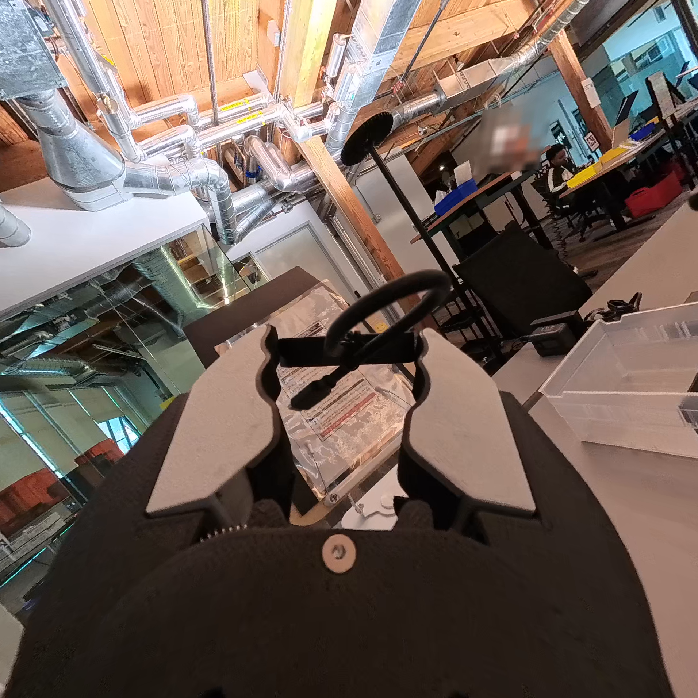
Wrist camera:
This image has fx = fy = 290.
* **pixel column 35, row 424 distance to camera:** 4.3 m
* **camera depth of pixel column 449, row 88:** 4.1 m
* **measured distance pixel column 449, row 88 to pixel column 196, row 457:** 5.6 m
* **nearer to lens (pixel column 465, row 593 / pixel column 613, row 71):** Pixel column 465, row 593
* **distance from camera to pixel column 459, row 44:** 3.9 m
